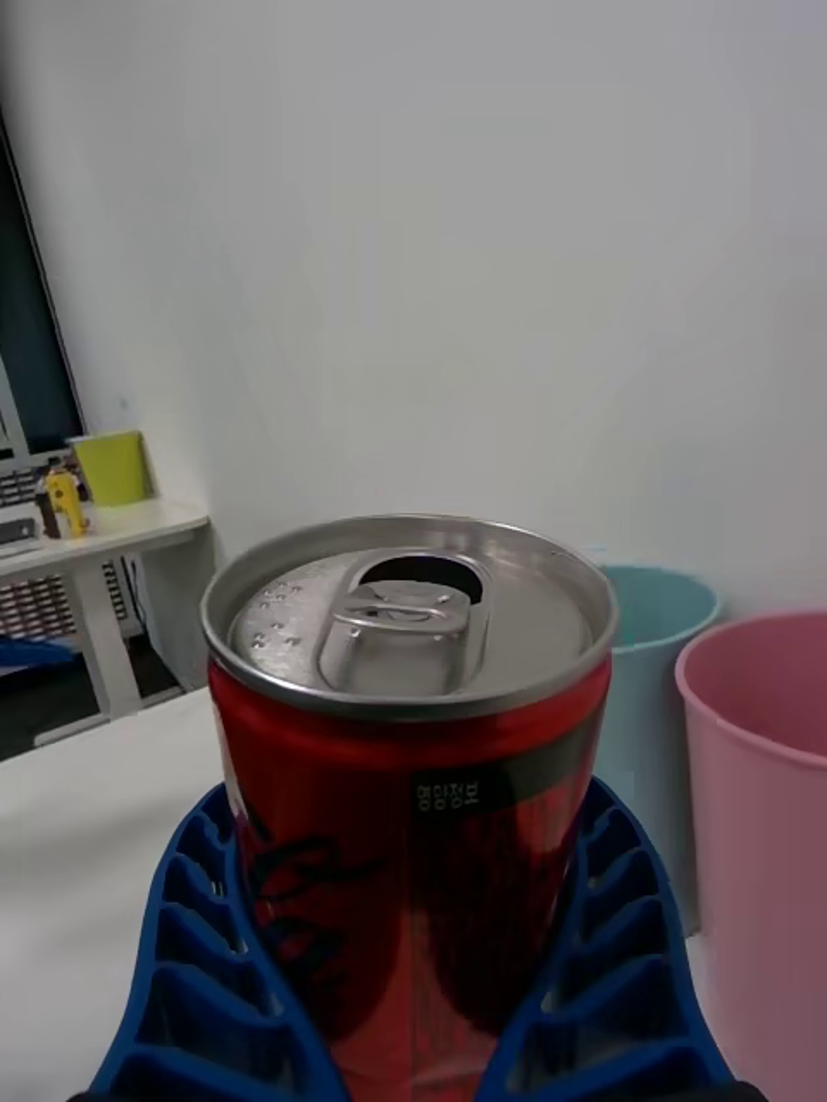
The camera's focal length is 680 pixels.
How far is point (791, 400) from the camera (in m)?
0.396
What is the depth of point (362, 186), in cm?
71.9
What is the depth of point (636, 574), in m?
0.511
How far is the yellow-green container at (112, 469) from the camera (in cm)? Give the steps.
Physical size: about 18.4 cm
Edge pixels: (83, 474), (144, 464)
Size in the image = sqrt((144 - 83)^2 + (474 - 464)^2) = 62 px
Depth = focal length * physical size / size in the image = 680 * 18.4 / 62 = 201.8 cm
